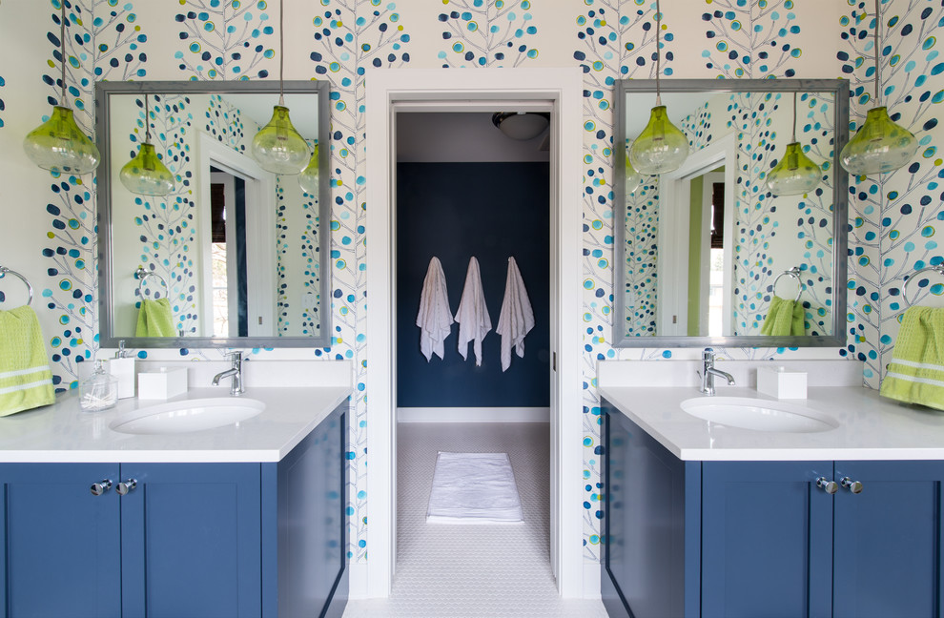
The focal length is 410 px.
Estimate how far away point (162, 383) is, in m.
1.427
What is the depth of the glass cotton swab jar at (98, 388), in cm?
132.3
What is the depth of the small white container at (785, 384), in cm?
144.0
